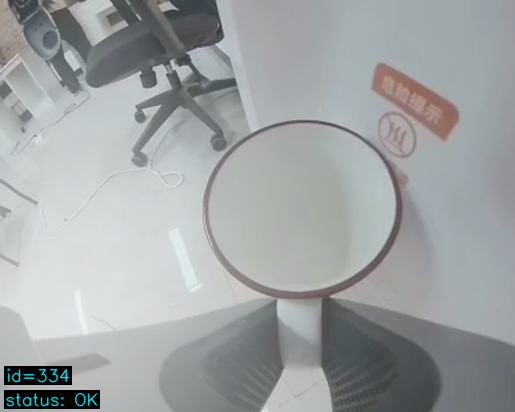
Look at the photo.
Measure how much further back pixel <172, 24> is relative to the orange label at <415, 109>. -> ~48.5 cm
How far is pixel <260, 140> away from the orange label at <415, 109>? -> ~7.6 cm
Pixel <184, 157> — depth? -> ~90.9 cm
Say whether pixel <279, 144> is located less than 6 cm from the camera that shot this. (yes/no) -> no
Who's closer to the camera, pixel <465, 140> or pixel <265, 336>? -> pixel <465, 140>
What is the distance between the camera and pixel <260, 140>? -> ~10.9 cm
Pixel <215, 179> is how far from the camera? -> ~10.7 cm
